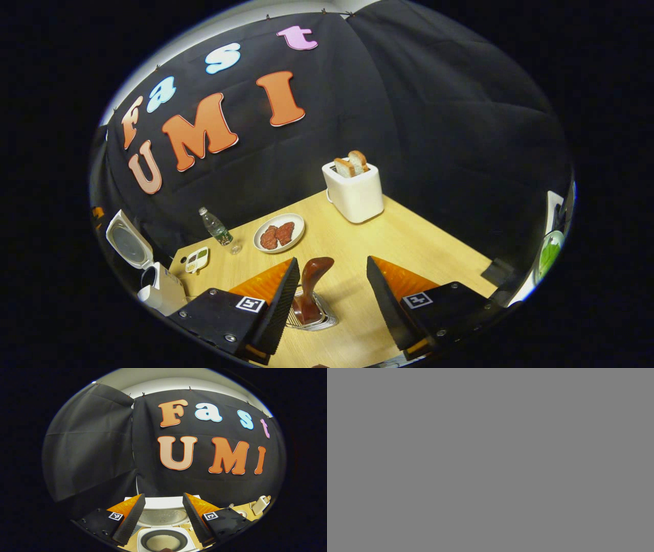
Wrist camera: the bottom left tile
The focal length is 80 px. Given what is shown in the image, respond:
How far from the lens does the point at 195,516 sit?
7.2 cm

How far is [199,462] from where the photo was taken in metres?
0.59

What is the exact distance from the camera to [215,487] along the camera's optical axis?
22.30 inches

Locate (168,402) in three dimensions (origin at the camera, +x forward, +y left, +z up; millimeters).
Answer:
(583, -45, 637)

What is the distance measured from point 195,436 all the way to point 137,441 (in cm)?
53.6

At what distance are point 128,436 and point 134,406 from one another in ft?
1.45

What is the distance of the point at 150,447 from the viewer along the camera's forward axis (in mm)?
762

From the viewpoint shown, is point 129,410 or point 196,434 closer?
point 196,434

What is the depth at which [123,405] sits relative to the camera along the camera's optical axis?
563 mm

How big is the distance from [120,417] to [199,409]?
695 millimetres

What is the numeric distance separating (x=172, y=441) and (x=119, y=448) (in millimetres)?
451

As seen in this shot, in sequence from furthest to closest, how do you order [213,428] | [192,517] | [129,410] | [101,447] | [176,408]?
[129,410] → [176,408] → [213,428] → [101,447] → [192,517]

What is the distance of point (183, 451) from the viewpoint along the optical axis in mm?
627

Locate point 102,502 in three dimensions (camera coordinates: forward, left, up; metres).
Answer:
(0.407, 0.466, -0.356)

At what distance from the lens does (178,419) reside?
590mm

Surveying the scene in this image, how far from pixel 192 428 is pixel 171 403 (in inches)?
13.74

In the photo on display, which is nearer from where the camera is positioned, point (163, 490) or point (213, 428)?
point (213, 428)

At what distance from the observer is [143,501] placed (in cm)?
13.1

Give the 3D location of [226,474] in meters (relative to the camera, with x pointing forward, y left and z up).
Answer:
(0.515, -0.522, -0.123)

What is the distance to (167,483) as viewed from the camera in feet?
2.42

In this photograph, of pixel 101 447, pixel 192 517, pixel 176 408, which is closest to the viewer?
pixel 192 517

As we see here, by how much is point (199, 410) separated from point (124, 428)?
0.69 m
